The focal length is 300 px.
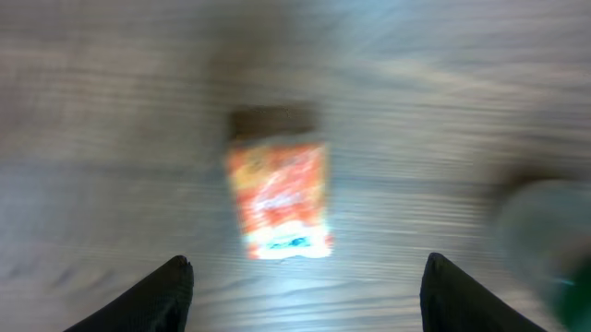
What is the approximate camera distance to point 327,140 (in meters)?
0.18

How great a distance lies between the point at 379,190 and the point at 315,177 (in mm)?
56

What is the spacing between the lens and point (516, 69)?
16.2 cm

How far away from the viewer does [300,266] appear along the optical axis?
0.22m

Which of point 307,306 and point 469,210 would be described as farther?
point 307,306

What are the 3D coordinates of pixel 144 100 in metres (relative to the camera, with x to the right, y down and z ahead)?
(-0.087, -0.038, 0.170)

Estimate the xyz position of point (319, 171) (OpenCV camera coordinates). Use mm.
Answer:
(12, 2, 160)

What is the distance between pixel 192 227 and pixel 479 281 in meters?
0.22

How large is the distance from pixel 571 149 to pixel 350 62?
148 mm

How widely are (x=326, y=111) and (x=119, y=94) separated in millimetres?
118

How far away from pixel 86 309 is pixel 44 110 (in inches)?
6.65

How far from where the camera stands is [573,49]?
0.16m

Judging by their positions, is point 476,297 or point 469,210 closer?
point 476,297

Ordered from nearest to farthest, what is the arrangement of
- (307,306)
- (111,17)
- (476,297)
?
(476,297) < (111,17) < (307,306)

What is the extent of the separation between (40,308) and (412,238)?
0.30 meters

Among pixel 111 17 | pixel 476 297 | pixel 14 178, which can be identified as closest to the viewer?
pixel 476 297

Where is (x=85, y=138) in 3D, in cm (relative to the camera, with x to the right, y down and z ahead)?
(-12.8, -1.7, 18.0)

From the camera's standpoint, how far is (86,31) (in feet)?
0.51

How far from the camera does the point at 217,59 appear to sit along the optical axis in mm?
160

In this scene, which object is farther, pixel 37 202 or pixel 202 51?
pixel 37 202

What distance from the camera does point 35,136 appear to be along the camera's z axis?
17.9 cm

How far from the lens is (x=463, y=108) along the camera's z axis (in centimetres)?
17.1

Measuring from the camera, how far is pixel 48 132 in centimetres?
17.8
